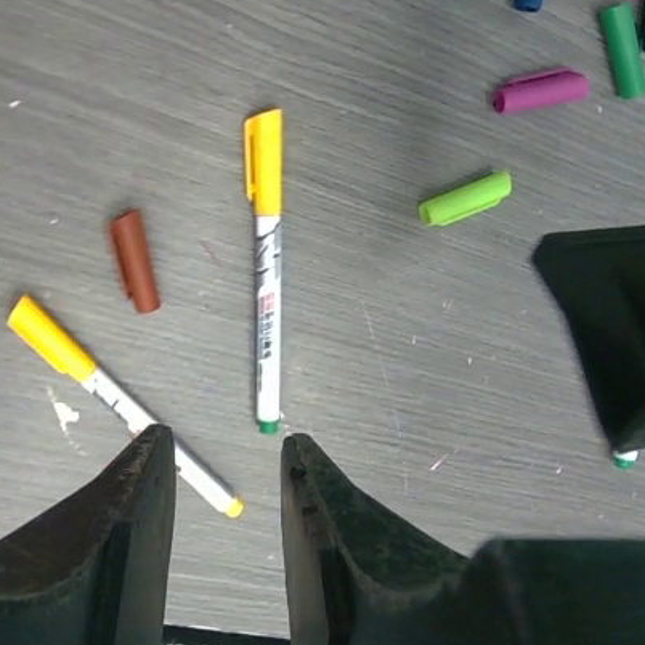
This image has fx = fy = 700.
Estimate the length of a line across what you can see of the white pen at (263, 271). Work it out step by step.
Physical size ≈ 13.9 cm
Edge pixels: (263, 113), (263, 432)
Apparent size = 432 - 113 = 319 px
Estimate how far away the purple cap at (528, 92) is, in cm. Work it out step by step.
Physical size ≈ 4.4 cm
Edge pixels: (491, 100), (586, 80)
Apparent size = √((586 - 491)² + (100 - 80)²) = 97 px
Depth = focal length × physical size / apparent size = 700 × 4.4 / 97 = 31.8 cm
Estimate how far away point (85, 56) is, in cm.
26.1
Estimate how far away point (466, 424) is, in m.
0.358
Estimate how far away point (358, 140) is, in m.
0.298
